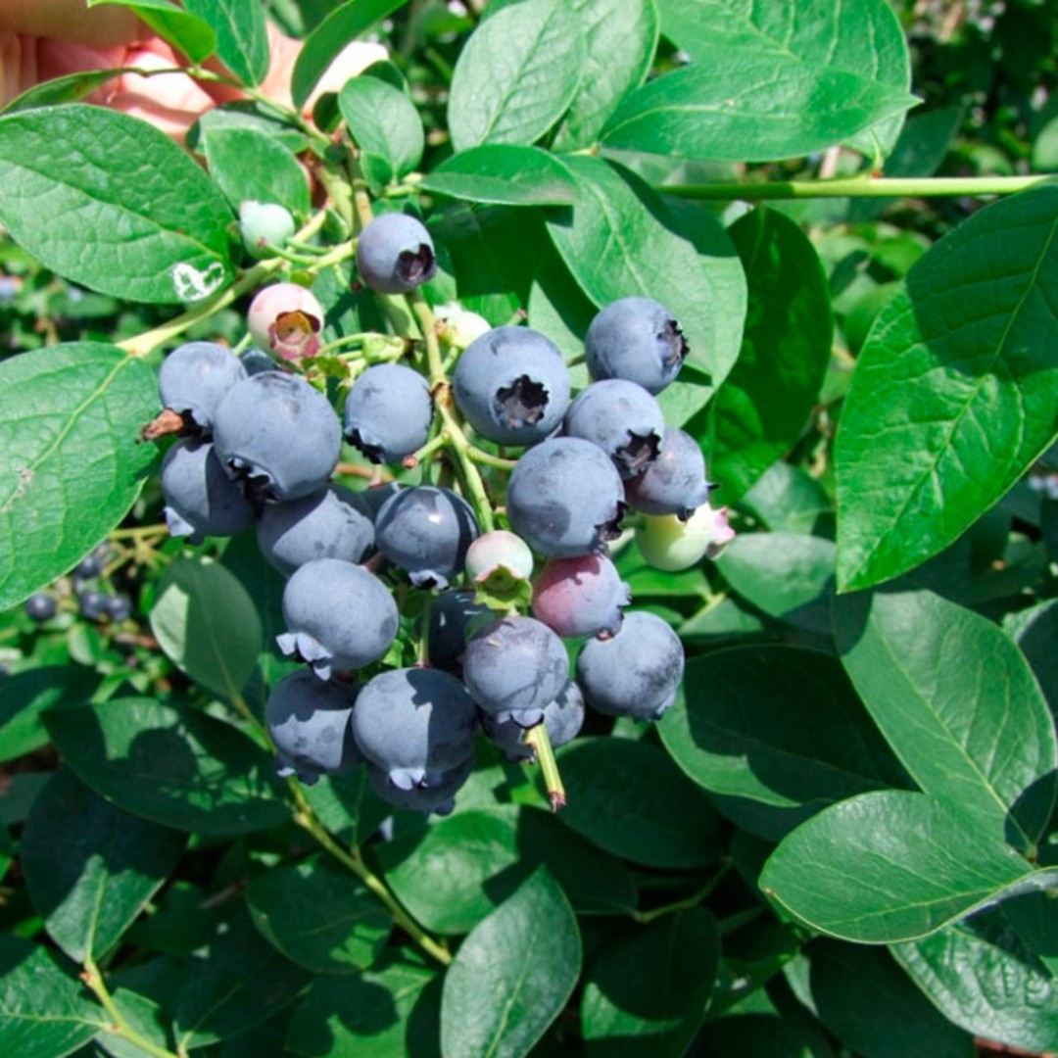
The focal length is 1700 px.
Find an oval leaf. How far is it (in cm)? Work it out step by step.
Position in the image: (170, 766)
Edge pixels: (45, 719), (289, 812)
Size in the image = √((289 − 45)² + (812 − 719)²) = 261 px
Physical size ≈ 4.1 cm
Distance = focal length × physical size ÷ size in the image = 1700 × 4.1 ÷ 261 = 26.7 cm
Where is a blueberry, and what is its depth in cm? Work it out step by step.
Position in the image: (277, 436)
Edge pixels: (232, 387), (322, 485)
Size in the image = √((322 − 232)² + (485 − 387)²) = 133 px
Physical size ≈ 1.6 cm
Distance = focal length × physical size ÷ size in the image = 1700 × 1.6 ÷ 133 = 20.5 cm
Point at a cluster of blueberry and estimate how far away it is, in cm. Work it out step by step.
Position in the image: (439, 531)
Edge pixels: (160, 374), (680, 662)
Size in the image = √((680 − 160)² + (662 − 374)²) = 594 px
Physical size ≈ 7.3 cm
Distance = focal length × physical size ÷ size in the image = 1700 × 7.3 ÷ 594 = 20.9 cm
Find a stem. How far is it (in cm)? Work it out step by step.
Position in the image: (863, 186)
Edge pixels: (657, 189), (1054, 180)
Size in the image = √((1054 − 657)² + (189 − 180)²) = 397 px
Physical size ≈ 6.1 cm
Distance = focal length × physical size ÷ size in the image = 1700 × 6.1 ÷ 397 = 26.1 cm
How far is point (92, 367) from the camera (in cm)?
22.7
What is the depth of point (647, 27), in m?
0.26
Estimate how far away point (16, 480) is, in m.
0.21
